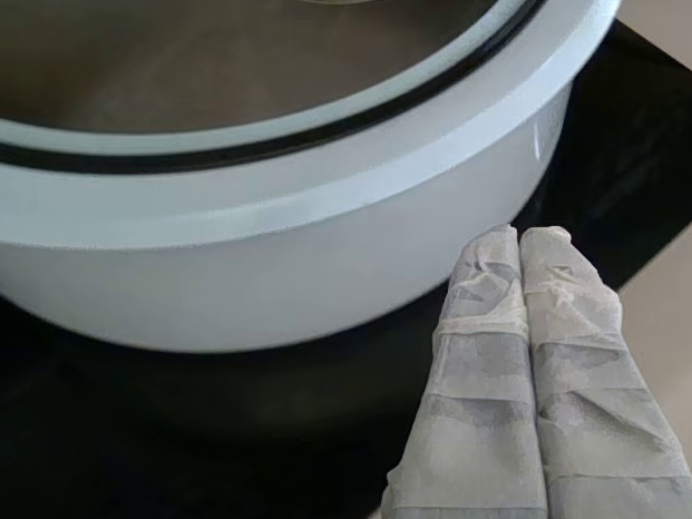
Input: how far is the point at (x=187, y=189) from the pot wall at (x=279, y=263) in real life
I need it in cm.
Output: 4.7 cm
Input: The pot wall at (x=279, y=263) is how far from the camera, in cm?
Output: 25.1 cm
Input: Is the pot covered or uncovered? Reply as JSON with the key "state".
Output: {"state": "covered"}
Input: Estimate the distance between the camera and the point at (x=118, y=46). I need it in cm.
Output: 41.3 cm
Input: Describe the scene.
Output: A round white pot with a see-through lid sits on a black surface. Two gripper fingers wrapped in whitish tape reach in from the lower right, close to the pot's side. A bit of beige surface shows at the right edge.
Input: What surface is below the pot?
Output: It is on a dark, black surface.
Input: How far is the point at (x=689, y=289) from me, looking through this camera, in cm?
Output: 32.2 cm
